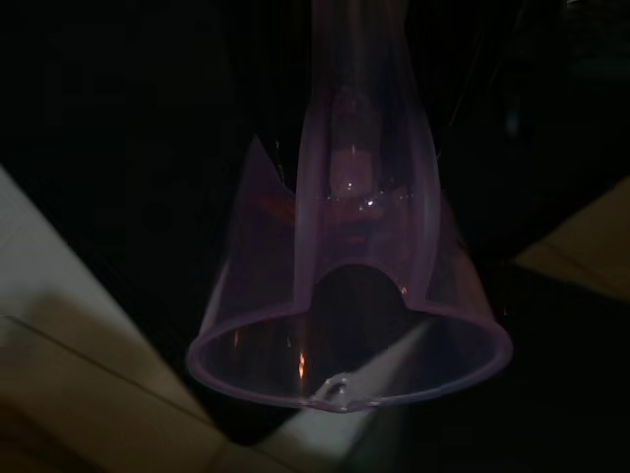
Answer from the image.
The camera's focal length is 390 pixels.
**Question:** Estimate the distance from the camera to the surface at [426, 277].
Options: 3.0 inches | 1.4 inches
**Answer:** 3.0 inches

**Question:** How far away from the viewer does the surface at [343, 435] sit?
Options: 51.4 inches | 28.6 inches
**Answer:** 28.6 inches

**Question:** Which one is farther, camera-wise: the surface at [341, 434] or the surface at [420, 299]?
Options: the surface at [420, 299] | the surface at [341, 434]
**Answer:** the surface at [341, 434]

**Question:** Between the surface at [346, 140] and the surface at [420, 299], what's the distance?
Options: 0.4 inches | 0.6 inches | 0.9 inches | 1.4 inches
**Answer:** 1.4 inches

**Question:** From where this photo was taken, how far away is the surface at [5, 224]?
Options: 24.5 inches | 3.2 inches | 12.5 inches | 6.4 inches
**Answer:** 24.5 inches

